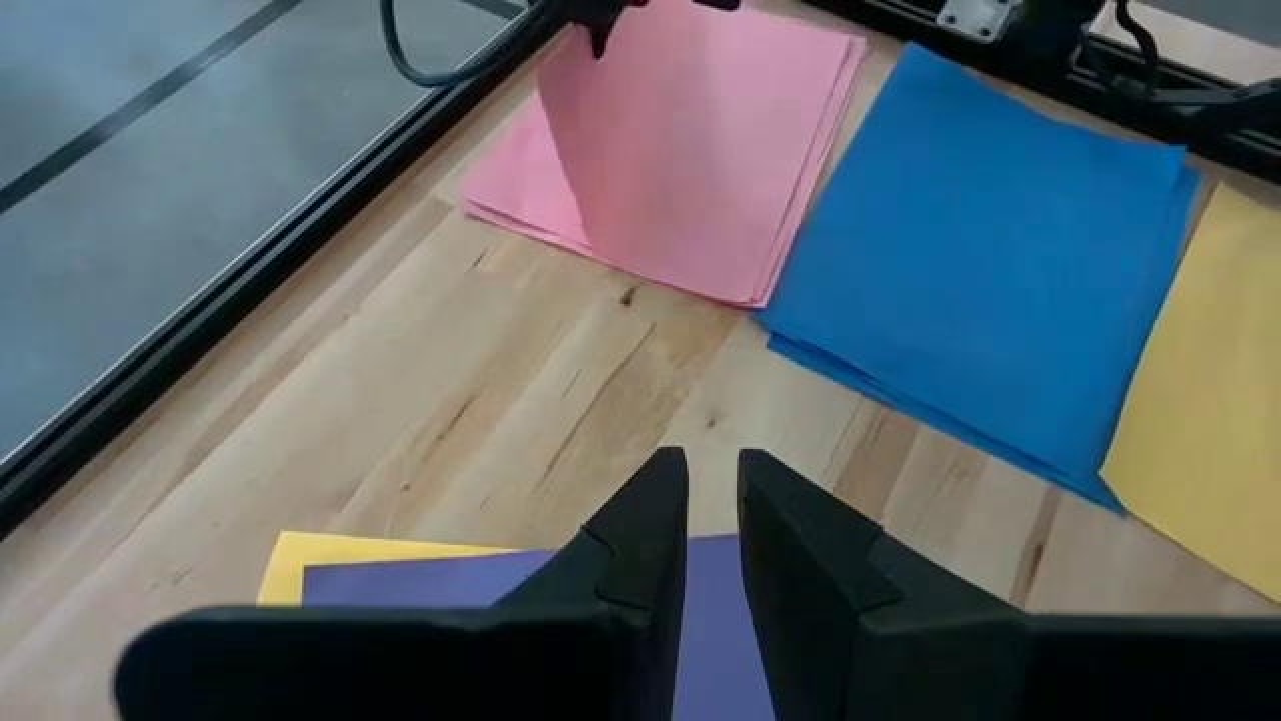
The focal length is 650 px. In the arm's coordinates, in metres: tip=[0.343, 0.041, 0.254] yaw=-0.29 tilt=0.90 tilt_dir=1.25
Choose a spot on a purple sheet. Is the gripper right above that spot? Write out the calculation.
Purple sheet: pixel (723, 691)
Going straight down, the gripper lands at: (648, 666)
Error right in the image ~ 0.038 m
Error up in the image ~ -0.013 m
Image right, in the arm's axes = (cos(yaw), sin(yaw)) = (cos(-0.29), sin(-0.29)) = (0.958, -0.286)
Image up, in the arm's axes = (-sin(yaw), cos(yaw)) = (0.286, 0.958)
Move = error right * image right + error up * image up = 0.038 * (0.958, -0.286) + (-0.013) * (0.286, 0.958) = (0.033, -0.023) m
Goal = tip + move = (0.343, 0.041) + (0.033, -0.023) = (0.376, 0.018) m
Length of the move = sqrt(0.033**2 + (-0.023)**2) = 0.040 m
Lined up (within 0.02 m)? 0.040 >= 0.02, so no
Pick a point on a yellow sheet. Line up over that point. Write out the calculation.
Yellow sheet: pixel (1193, 457)
Going straight down, the gripper lands at: (648, 666)
Error right in the image ~ 0.335 m
Error up in the image ~ 0.116 m
Image right, in the arm's axes = (cos(yaw), sin(yaw)) = (cos(-0.29), sin(-0.29)) = (0.958, -0.286)
Image up, in the arm's axes = (-sin(yaw), cos(yaw)) = (0.286, 0.958)
Move = error right * image right + error up * image up = 0.335 * (0.958, -0.286) + 0.116 * (0.286, 0.958) = (0.354, 0.015) m
Goal = tip + move = (0.343, 0.041) + (0.354, 0.015) = (0.697, 0.056) m
Length of the move = sqrt(0.354**2 + 0.015**2) = 0.354 m
Lined up to begin with (within 0.02 m)? 0.354 >= 0.02, so no
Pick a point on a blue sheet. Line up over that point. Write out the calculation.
Blue sheet: pixel (975, 279)
Going straight down, the gripper lands at: (648, 666)
Error right in the image ~ 0.229 m
Error up in the image ~ 0.246 m
Image right, in the arm's axes = (cos(yaw), sin(yaw)) = (cos(-0.29), sin(-0.29)) = (0.958, -0.286)
Image up, in the arm's axes = (-sin(yaw), cos(yaw)) = (0.286, 0.958)
Move = error right * image right + error up * image up = 0.229 * (0.958, -0.286) + 0.246 * (0.286, 0.958) = (0.290, 0.170) m
Goal = tip + move = (0.343, 0.041) + (0.290, 0.170) = (0.633, 0.211) m
Length of the move = sqrt(0.290**2 + 0.170**2) = 0.336 m
Lined up to begin with (within 0.02 m)? 0.336 >= 0.02, so no
